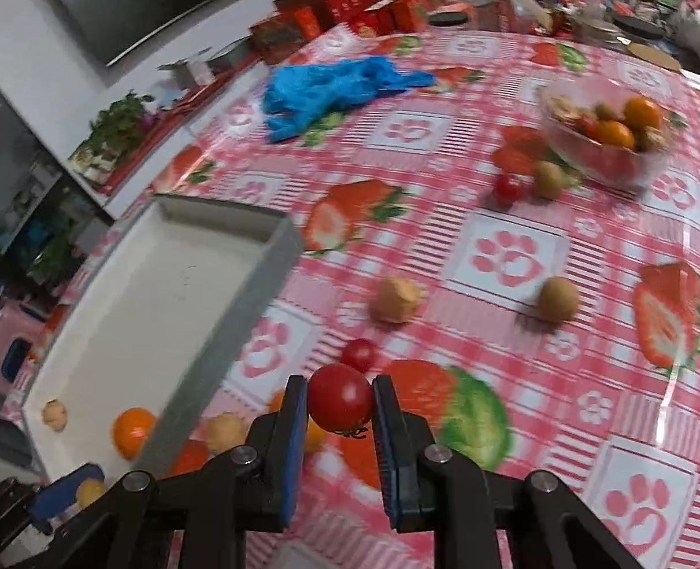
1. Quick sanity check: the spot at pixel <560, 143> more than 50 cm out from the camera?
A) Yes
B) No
B
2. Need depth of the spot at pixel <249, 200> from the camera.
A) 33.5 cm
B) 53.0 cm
A
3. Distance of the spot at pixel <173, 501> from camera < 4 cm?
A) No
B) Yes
A
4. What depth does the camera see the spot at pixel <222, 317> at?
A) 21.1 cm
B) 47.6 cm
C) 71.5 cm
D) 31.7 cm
A
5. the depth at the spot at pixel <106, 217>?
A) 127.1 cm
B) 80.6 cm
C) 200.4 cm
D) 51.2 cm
A
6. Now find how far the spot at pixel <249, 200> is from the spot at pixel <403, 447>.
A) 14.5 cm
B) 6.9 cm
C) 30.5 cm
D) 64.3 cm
C
